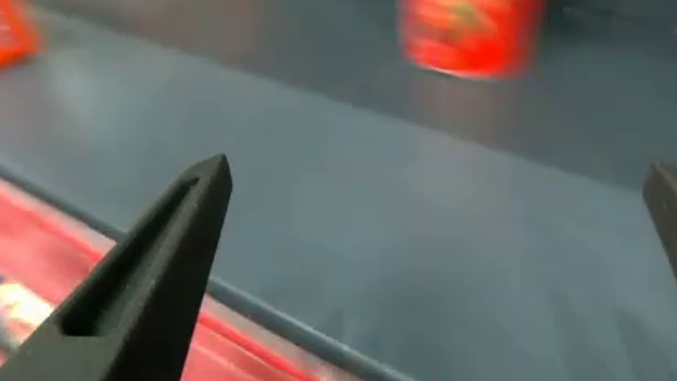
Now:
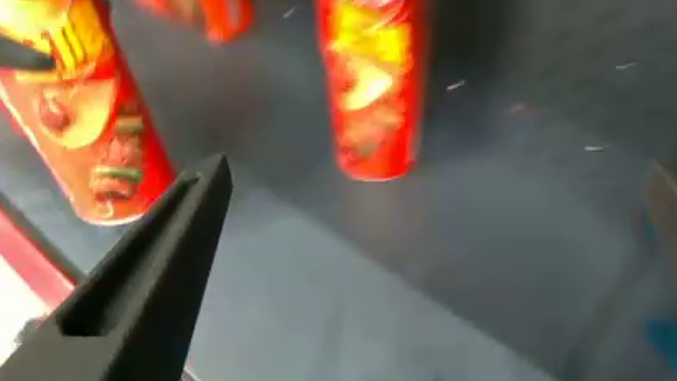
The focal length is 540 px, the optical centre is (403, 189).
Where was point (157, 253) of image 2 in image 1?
on the gripper
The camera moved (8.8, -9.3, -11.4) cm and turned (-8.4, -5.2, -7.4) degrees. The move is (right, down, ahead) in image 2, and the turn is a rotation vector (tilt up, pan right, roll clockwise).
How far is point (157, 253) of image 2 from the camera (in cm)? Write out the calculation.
Same point in image 1: it moves with the camera, so can't triangulate
Estimated depth ≈ 9.0 cm
